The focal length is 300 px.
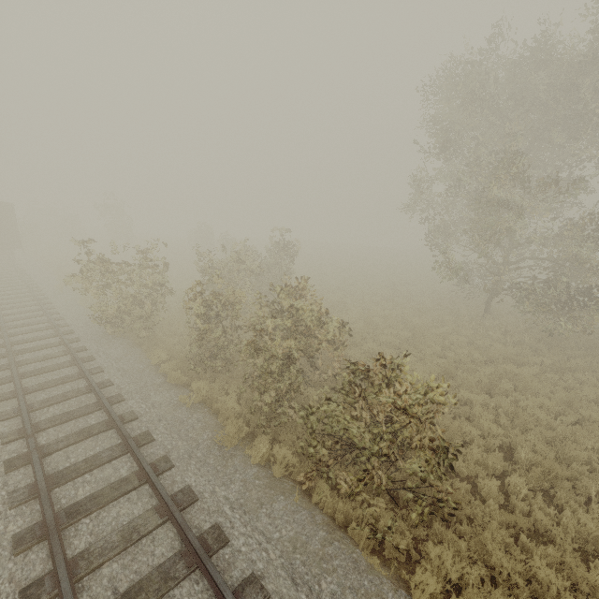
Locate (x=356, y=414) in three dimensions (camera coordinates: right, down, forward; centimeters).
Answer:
(108, 220, 574)

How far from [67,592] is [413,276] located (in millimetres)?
29604

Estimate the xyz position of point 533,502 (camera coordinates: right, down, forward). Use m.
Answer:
(5.11, 4.42, 6.53)

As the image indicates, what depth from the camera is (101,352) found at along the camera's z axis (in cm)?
1112

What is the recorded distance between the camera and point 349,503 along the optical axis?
6211 mm

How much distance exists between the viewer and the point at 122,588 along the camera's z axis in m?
4.31

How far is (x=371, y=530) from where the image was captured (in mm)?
5969

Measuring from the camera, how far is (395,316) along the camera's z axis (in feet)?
60.5

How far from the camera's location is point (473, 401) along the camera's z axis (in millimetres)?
10023

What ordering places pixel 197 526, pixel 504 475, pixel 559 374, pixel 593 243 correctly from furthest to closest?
pixel 593 243 → pixel 559 374 → pixel 504 475 → pixel 197 526

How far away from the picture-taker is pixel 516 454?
25.9 feet

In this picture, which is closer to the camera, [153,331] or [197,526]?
[197,526]

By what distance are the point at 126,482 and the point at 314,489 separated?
3.77 meters

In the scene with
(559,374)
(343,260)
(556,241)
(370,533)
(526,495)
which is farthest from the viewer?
(343,260)

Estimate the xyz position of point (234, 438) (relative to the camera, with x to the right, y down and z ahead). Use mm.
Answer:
(-1576, 3368, 7258)

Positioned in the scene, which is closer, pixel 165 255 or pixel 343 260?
pixel 165 255

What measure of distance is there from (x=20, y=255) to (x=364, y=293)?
33710mm

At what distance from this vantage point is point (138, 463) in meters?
6.29

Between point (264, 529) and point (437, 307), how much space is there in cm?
1777

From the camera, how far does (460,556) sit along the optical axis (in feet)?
17.3

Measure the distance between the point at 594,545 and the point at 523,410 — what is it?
4254 millimetres

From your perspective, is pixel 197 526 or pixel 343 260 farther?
pixel 343 260
